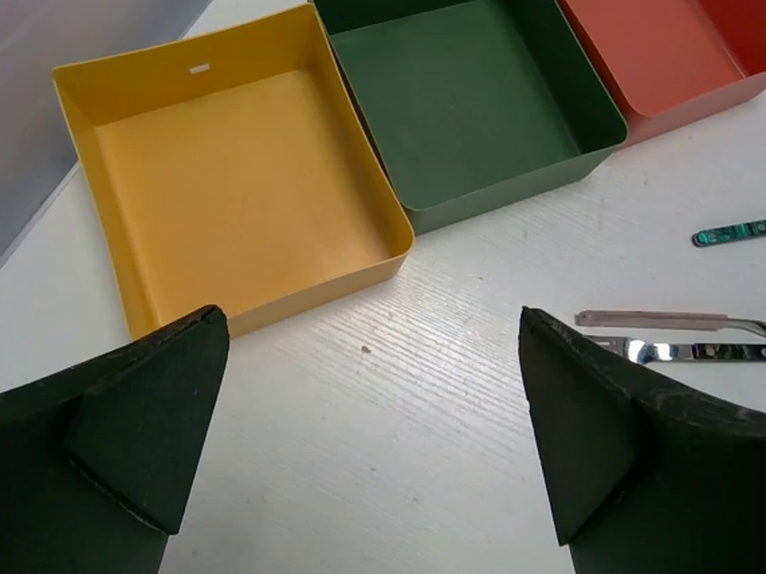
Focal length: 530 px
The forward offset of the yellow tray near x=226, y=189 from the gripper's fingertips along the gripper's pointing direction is 20.9 cm.
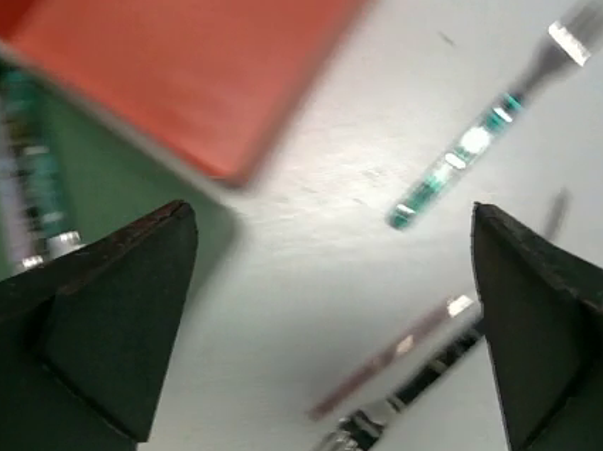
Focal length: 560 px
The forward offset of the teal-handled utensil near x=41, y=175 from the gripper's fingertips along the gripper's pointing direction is 13.8 cm.
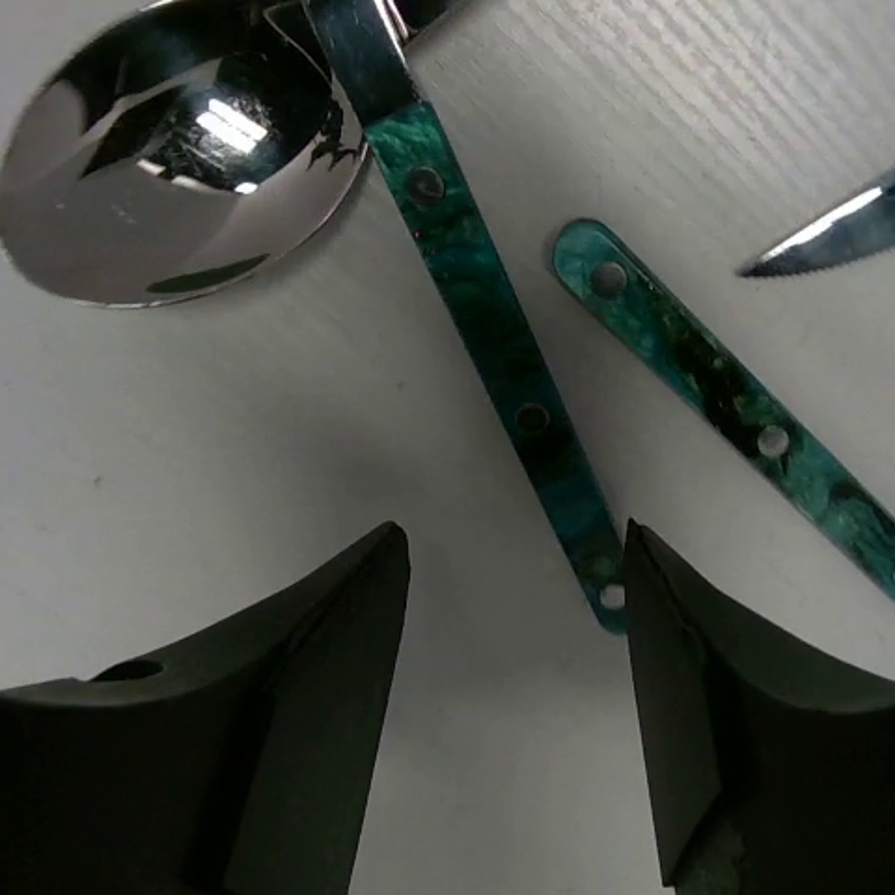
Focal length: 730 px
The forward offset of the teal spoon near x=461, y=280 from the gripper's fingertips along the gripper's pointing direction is 2.6 cm.
